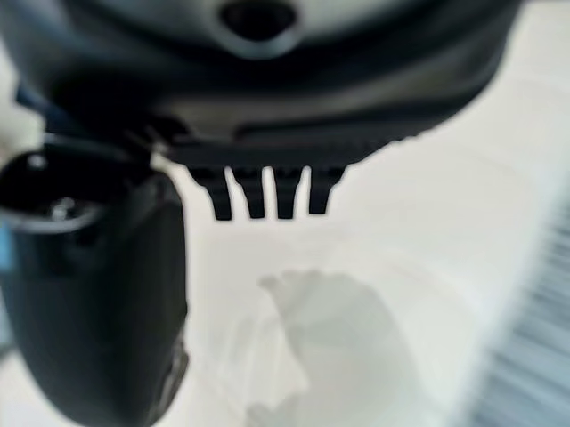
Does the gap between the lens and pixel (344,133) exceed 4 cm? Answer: yes
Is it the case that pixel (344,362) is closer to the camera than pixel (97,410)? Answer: no
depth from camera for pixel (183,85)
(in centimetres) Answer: 5.0 cm
